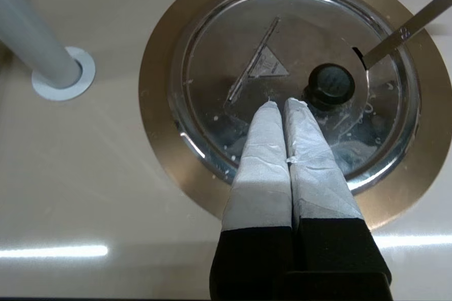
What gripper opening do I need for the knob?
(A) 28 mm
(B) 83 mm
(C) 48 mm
C
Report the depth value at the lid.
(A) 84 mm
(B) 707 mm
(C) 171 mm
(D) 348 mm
D
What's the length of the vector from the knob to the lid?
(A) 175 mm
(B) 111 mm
B
